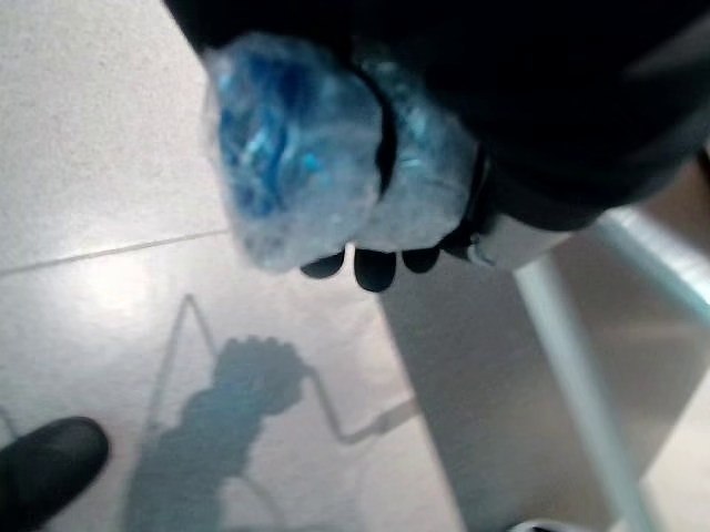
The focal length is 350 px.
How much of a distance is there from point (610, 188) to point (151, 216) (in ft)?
1.52

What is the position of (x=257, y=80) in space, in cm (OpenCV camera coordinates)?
(-2.0, -3.8, 6.5)

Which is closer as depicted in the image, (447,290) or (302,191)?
(302,191)

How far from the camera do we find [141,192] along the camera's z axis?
420 millimetres

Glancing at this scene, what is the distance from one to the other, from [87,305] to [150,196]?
144 millimetres

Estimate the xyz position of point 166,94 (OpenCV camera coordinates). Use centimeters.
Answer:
(-26.2, -25.6, 46.7)

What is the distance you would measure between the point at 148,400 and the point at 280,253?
0.38 metres

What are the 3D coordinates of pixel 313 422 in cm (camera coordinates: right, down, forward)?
(-6.0, 16.9, 42.7)

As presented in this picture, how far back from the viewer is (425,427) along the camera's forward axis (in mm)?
493

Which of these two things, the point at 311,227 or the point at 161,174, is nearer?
the point at 311,227

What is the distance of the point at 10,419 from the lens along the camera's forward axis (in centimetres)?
31.2

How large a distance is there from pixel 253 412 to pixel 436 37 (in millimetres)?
415

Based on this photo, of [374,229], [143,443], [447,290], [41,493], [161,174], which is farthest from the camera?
[447,290]

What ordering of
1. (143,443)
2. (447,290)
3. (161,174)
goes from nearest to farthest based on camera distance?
1. (143,443)
2. (161,174)
3. (447,290)

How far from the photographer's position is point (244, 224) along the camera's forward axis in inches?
2.81

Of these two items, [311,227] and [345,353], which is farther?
[345,353]

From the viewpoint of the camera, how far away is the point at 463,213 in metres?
0.10

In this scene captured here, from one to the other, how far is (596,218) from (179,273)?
1.395 feet

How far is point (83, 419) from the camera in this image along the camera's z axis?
33.0 centimetres

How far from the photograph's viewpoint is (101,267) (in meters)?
0.38

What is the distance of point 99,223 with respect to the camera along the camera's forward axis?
392mm

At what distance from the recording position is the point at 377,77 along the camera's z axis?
0.08m

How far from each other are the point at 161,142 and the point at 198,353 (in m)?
0.28
